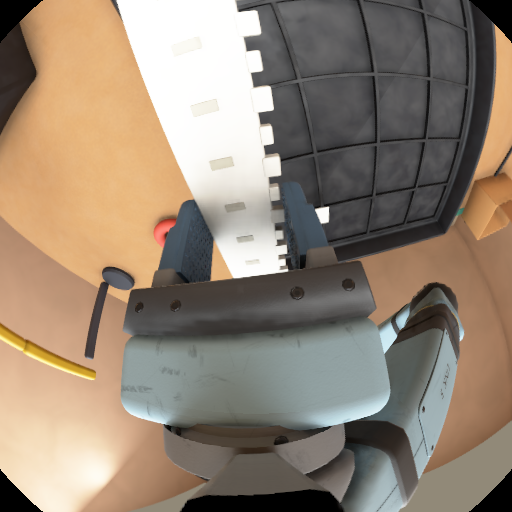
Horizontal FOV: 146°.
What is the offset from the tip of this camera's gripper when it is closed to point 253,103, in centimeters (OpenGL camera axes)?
(0.7, 3.7, 5.9)

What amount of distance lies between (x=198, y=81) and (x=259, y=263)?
0.455ft

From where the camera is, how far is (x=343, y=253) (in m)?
0.453

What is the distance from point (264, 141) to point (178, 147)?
4.2cm

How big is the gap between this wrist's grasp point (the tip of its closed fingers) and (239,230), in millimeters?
14

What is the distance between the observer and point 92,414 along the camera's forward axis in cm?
71.6

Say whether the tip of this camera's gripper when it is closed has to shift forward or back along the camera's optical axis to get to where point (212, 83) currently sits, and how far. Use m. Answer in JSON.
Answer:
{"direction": "back", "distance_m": 0.068}

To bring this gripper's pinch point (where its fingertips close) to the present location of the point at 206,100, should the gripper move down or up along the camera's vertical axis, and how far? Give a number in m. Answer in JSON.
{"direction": "up", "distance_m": 0.038}

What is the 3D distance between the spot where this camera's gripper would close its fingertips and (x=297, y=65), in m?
0.208

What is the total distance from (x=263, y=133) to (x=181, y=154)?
0.136 feet

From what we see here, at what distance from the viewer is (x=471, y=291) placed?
3.713 ft

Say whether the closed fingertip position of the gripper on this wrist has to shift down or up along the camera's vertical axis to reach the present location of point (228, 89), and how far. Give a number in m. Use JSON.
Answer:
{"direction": "up", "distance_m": 0.041}

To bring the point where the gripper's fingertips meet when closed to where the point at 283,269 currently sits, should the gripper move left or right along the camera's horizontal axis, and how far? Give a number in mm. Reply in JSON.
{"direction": "right", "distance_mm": 33}

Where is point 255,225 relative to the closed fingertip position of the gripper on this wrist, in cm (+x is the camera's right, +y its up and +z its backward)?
(0.8, -0.8, -0.5)

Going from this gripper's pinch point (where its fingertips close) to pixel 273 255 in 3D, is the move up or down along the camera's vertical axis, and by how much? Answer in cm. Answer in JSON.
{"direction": "down", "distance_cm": 2.8}

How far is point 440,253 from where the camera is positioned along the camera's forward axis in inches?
58.39

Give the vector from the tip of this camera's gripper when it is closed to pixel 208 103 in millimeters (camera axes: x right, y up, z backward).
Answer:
(-12, 37, 61)

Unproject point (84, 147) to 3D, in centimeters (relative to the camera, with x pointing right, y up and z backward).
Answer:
(-28.9, 18.3, -21.4)

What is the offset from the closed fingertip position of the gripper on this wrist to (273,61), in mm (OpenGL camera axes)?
(29, 206, -32)

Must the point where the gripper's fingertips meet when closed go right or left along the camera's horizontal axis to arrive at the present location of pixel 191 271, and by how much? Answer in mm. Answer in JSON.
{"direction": "left", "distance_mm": 24}
